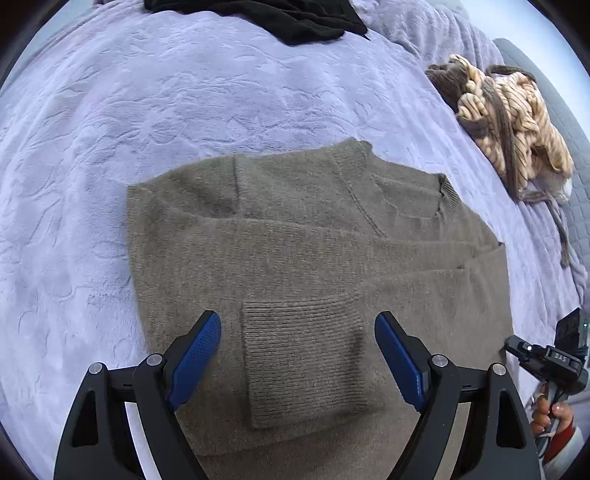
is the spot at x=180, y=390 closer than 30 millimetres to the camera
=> No.
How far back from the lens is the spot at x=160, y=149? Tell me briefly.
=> Estimated at 132 millimetres.
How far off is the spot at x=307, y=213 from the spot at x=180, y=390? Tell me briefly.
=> About 125 millimetres apart.
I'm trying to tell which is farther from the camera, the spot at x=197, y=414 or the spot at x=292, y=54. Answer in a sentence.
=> The spot at x=292, y=54 is farther.
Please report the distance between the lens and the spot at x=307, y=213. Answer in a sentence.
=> It's roughly 151 millimetres from the lens.
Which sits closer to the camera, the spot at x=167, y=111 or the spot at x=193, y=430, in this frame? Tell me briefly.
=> the spot at x=193, y=430
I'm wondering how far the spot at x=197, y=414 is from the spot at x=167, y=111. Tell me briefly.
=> About 215 millimetres apart.
